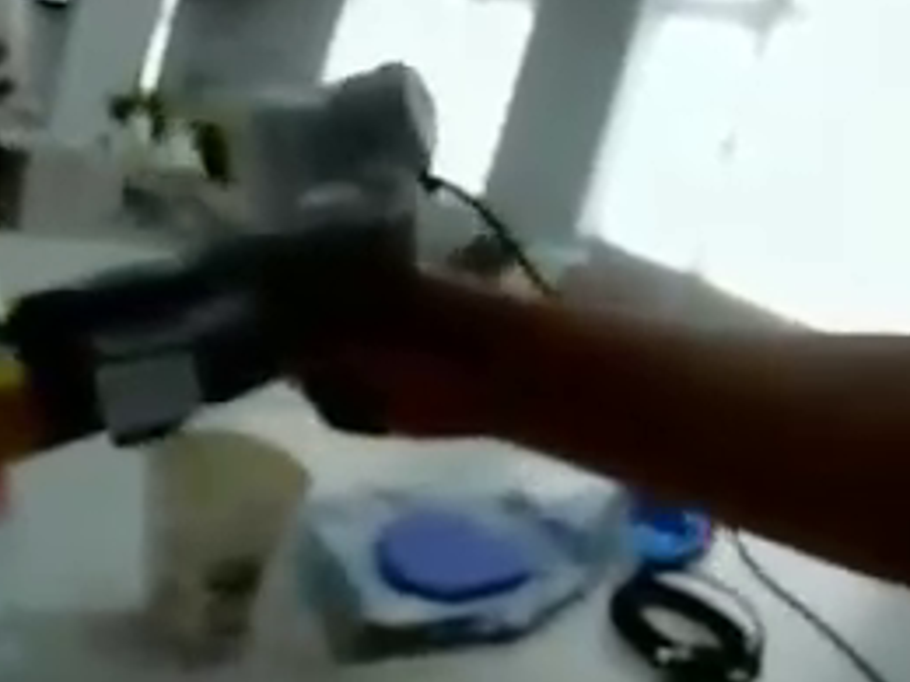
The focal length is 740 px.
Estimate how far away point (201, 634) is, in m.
0.310
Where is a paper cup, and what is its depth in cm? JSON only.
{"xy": [225, 491], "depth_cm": 28.9}
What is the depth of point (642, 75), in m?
2.713
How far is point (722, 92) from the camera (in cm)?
243.9
